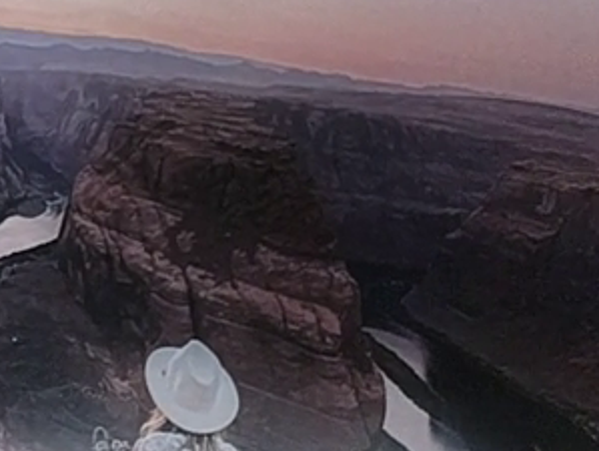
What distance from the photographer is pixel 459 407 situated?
0.473 ft

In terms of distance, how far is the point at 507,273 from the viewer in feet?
0.466

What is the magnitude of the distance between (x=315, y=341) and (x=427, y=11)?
0.078 meters

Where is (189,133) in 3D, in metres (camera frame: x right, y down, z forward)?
(-0.027, -0.022, 0.163)

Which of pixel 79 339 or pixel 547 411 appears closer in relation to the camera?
pixel 547 411

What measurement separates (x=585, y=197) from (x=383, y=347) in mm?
54

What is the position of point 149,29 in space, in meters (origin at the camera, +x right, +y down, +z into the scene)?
(-0.038, -0.050, 0.166)

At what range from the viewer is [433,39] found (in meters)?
0.147

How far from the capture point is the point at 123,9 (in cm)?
16.9

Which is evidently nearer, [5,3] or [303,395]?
[303,395]

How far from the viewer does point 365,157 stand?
0.151 meters

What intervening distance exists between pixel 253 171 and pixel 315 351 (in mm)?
44

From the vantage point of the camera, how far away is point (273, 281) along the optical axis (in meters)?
0.156

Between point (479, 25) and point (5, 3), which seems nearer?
point (479, 25)

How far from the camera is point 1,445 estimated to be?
0.177 m

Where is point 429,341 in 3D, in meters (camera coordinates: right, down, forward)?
(0.028, 0.025, 0.146)

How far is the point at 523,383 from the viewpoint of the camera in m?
0.140

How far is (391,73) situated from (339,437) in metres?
0.083

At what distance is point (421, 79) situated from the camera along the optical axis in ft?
0.485

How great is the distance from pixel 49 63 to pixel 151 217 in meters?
0.054

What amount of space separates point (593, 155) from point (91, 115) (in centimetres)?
12.2
